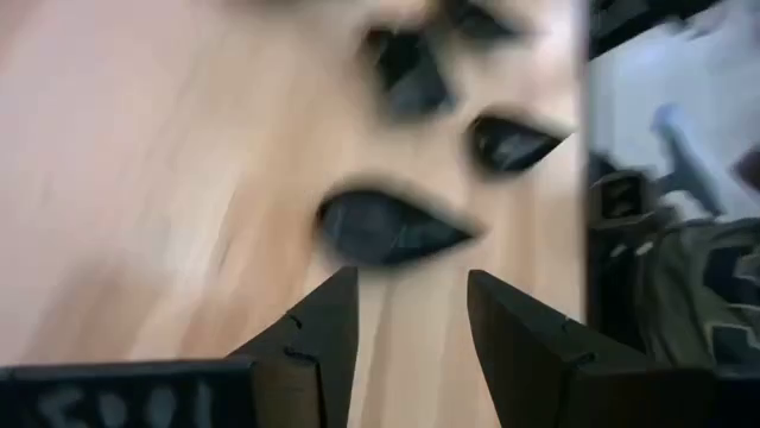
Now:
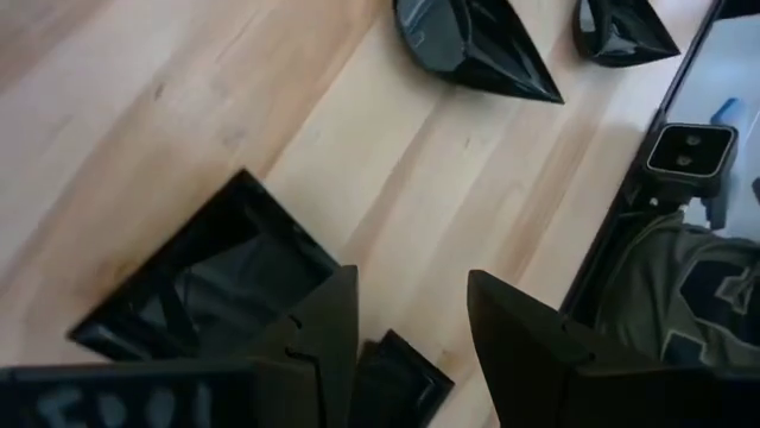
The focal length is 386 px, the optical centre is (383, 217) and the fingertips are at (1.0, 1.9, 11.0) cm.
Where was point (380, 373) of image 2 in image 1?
out of view
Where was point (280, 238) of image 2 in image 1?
out of view
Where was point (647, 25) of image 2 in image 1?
[532, 132]
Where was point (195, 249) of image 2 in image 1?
out of view
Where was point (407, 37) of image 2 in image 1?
[342, 250]
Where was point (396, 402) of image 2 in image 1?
out of view
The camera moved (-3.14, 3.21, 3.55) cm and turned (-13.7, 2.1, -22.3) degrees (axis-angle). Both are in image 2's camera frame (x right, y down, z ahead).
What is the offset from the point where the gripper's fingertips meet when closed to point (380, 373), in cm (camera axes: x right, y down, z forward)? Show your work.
Match in image 1: out of view, so can't triangulate
Depth ≈ 17.3 cm
Right of the camera = (x − centre x) × depth / focal length = (380 − 383) × 17.3 / 386 = -0.1 cm
Down from the camera = (y − centre y) × depth / focal length = (373 − 217) × 17.3 / 386 = 7.0 cm
From the fingertips = (right, down, depth) − fingertips = (-0.1, 7.0, 17.3) − (1.0, 1.9, 11.0) = (-1.1, 5.1, 6.3) cm
Between the fingers? no
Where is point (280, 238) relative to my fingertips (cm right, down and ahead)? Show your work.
Match in image 1: out of view, so can't triangulate
Depth ≈ 13.2 cm
Right of the camera = (x − centre x) × depth / focal length = (280 − 383) × 13.2 / 386 = -3.5 cm
Down from the camera = (y − centre y) × depth / focal length = (238 − 217) × 13.2 / 386 = 0.7 cm
From the fingertips = (right, down, depth) − fingertips = (-3.5, 0.7, 13.2) − (1.0, 1.9, 11.0) = (-4.5, -1.2, 2.2) cm
Between the fingers? no
